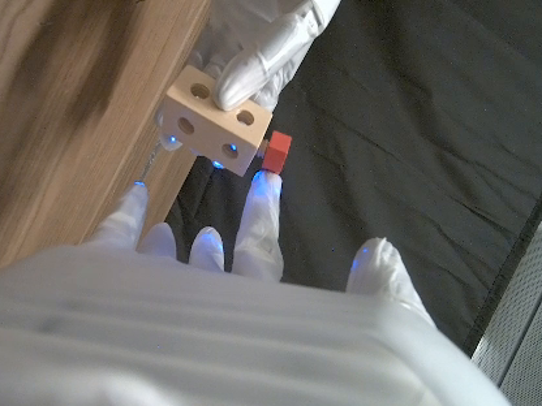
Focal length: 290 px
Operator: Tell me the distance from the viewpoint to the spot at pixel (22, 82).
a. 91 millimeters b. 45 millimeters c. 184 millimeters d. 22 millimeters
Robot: c
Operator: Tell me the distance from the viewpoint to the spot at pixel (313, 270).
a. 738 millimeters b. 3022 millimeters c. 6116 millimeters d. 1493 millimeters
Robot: a
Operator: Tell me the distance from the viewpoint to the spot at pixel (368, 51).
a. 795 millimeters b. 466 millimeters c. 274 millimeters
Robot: a
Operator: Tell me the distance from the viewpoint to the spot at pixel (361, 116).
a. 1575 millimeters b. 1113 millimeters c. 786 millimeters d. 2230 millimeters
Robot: c
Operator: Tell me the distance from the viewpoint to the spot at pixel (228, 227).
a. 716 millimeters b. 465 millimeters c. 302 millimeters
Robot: a
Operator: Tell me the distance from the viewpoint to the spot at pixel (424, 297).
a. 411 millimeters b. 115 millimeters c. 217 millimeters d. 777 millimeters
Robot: d
